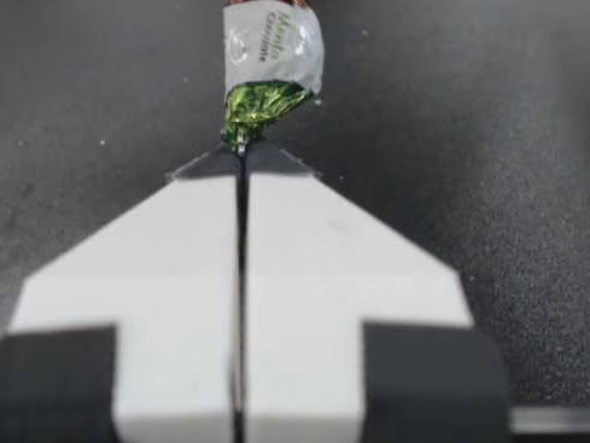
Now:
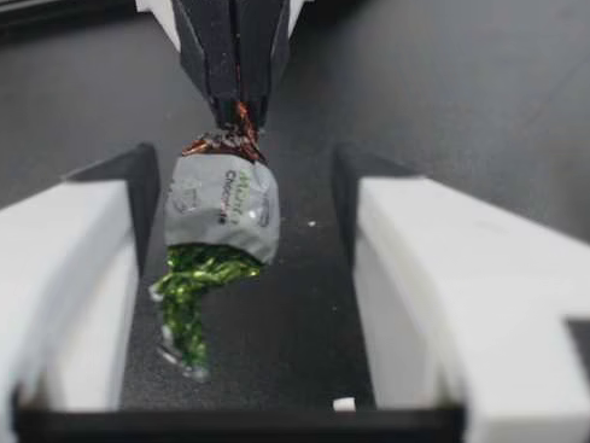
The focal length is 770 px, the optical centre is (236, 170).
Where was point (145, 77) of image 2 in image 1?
out of view
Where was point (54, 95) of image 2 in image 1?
out of view
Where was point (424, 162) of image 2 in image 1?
[423, 38]
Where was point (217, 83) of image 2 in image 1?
moved
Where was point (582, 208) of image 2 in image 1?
[572, 74]
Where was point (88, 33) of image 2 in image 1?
out of view
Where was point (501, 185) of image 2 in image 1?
[496, 57]
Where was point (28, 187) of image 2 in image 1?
[48, 84]
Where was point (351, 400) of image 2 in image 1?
hidden
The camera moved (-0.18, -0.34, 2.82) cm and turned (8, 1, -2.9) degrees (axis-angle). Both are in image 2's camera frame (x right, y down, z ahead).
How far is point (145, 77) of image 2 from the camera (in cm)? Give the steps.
Match in image 1: out of view, so can't triangulate
Estimated depth ≈ 53.1 cm
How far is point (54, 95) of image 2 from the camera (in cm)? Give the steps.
Match in image 1: out of view, so can't triangulate
Estimated depth ≈ 53.8 cm
